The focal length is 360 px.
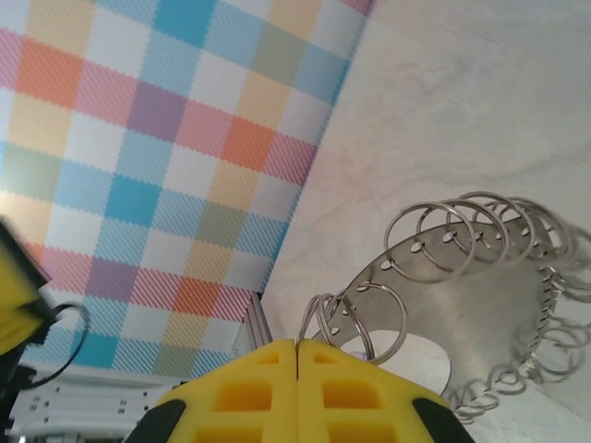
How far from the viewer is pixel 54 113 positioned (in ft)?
2.025

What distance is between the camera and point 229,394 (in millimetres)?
71

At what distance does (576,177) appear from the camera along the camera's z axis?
232mm

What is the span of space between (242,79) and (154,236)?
35.0cm

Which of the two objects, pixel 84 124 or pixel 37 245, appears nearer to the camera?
pixel 84 124

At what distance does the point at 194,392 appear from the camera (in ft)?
0.218

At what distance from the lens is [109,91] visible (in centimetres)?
62.6

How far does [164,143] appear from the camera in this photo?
675 mm

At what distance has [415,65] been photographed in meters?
0.448

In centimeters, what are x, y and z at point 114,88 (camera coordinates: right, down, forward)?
(-30.8, -23.4, 62.6)

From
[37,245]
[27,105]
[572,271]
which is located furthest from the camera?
[37,245]

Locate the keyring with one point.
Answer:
[480, 305]

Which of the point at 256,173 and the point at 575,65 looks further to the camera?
the point at 256,173

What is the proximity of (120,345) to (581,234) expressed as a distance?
0.830m

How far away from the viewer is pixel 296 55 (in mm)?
682

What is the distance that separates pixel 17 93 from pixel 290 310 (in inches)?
22.77

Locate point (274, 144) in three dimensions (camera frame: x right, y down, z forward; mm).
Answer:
(-33, -156, 725)

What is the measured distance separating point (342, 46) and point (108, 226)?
0.570 meters
